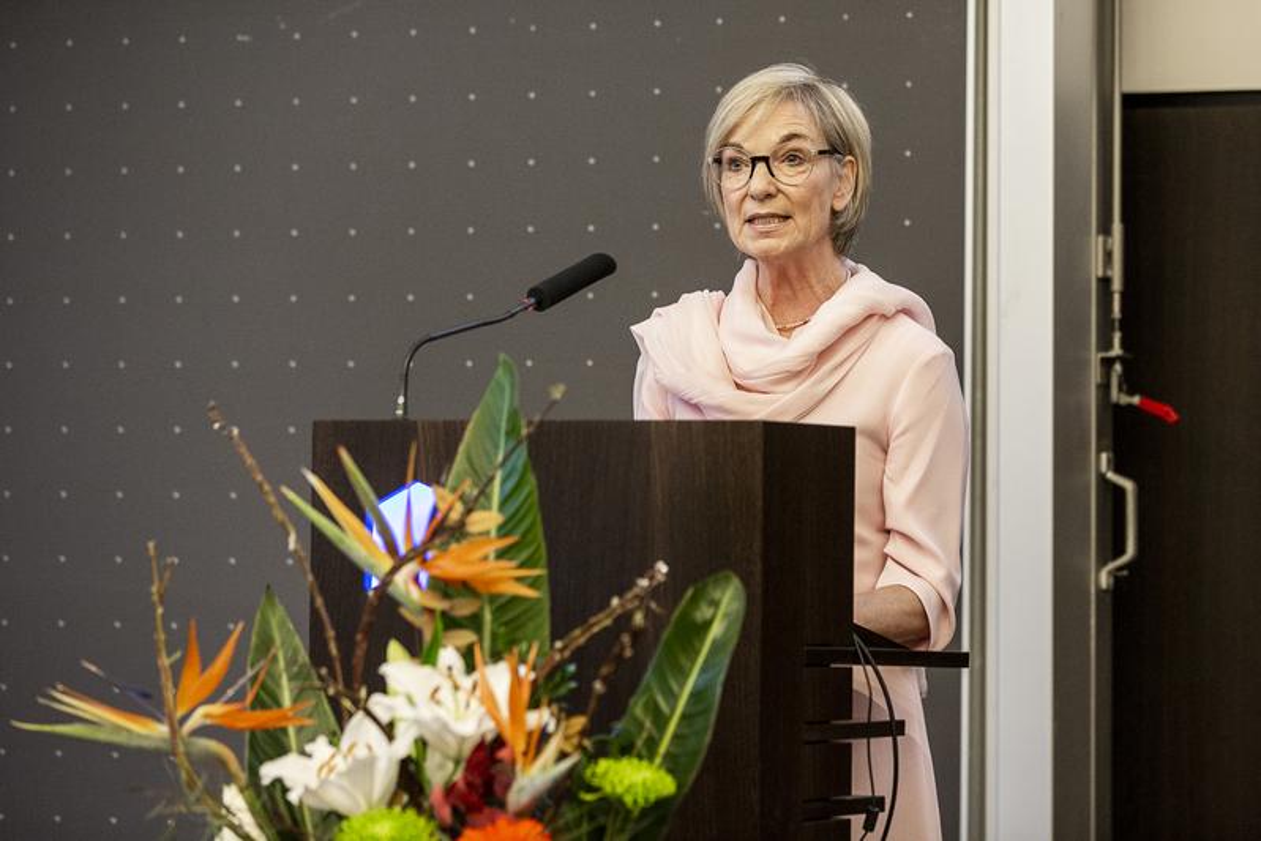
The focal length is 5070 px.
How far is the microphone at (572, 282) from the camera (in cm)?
484.7
